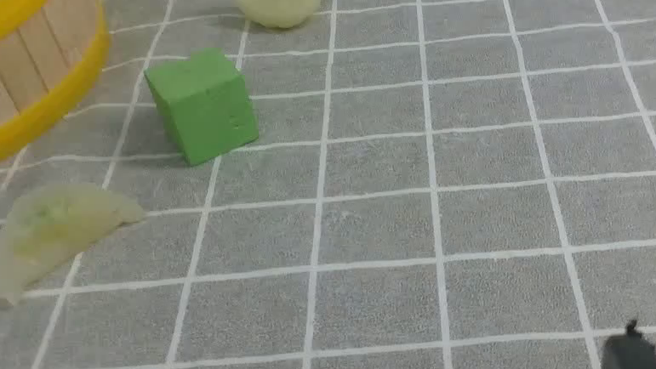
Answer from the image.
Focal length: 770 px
The estimated depth of the point at (419, 143) from the camera is 354 mm.
Seen from the camera, of the point at (510, 10) and the point at (48, 333) the further one is the point at (510, 10).
Of the point at (589, 36) and the point at (329, 236), the one with the larger depth is the point at (589, 36).
The point at (329, 236) and the point at (11, 332) sit about 125 mm from each other.
The point at (589, 36) and the point at (459, 269) sit about 178 mm from each other.
